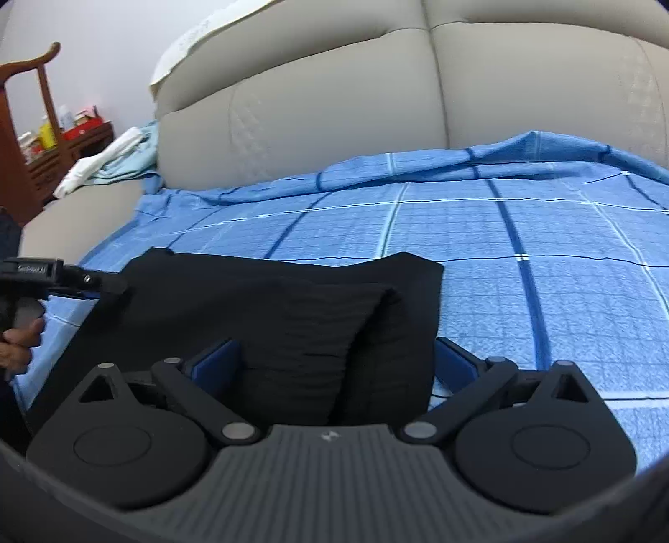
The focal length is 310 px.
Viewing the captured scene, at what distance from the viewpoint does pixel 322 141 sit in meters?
0.468

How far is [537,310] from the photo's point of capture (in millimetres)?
147

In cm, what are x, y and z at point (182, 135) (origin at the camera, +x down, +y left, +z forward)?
(-29.3, 33.9, 61.1)

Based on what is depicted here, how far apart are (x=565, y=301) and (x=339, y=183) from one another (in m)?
0.318

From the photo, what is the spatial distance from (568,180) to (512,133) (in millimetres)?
111

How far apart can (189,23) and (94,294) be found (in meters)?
1.083

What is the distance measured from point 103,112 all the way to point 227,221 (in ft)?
4.674

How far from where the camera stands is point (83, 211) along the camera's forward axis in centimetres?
54.7

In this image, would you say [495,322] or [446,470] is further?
[495,322]

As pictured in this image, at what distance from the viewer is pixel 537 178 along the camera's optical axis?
318 mm

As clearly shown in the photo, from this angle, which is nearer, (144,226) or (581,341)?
(581,341)

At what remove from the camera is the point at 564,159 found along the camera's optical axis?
30.0 centimetres

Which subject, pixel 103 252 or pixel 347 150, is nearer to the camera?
pixel 347 150

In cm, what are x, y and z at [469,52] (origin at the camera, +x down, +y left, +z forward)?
(-31.4, -20.5, 34.8)

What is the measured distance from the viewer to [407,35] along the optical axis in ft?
1.277

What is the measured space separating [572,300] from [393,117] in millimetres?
373

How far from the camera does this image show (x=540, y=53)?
0.945 feet

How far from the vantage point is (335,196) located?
14.84 inches

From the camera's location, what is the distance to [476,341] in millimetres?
147

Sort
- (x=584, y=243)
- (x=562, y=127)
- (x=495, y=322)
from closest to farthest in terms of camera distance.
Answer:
1. (x=495, y=322)
2. (x=584, y=243)
3. (x=562, y=127)

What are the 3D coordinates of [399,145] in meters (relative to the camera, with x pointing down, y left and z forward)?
(-0.176, -0.102, 0.433)

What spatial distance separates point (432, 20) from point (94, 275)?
573 mm

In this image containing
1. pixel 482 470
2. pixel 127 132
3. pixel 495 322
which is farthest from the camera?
pixel 127 132
